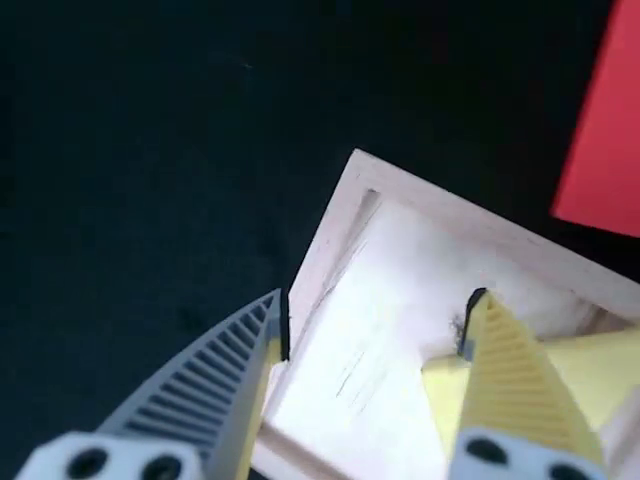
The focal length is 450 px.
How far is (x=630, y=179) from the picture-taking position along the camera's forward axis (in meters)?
0.12

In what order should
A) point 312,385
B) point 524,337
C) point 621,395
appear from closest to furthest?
point 524,337
point 621,395
point 312,385

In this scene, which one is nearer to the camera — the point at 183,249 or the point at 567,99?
the point at 567,99

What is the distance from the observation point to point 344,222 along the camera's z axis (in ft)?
0.47

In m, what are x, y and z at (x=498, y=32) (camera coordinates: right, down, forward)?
(0.054, -0.058, 0.131)

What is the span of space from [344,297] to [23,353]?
0.489ft

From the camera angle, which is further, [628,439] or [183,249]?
[183,249]

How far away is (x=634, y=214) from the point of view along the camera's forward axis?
11.8 cm

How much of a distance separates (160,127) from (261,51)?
1.83 inches

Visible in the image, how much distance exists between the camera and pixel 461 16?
0.437 feet

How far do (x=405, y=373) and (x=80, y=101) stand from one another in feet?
0.51

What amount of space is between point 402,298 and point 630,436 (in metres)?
0.07

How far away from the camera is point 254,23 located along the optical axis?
0.15 m

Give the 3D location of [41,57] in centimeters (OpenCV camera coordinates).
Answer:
(-10.5, -6.9, 17.8)

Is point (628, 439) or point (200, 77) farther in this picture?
point (200, 77)

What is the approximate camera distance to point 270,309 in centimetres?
11.5

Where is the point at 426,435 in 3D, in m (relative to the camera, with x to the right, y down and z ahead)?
(0.038, 0.066, 0.149)

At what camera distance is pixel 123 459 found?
0.07 meters

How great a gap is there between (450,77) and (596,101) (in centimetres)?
3.9

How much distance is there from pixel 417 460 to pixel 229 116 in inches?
5.20

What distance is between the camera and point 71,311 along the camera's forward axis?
190 mm

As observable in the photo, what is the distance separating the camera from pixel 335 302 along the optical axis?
0.503 ft

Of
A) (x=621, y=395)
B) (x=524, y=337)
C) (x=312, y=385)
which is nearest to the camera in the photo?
(x=524, y=337)
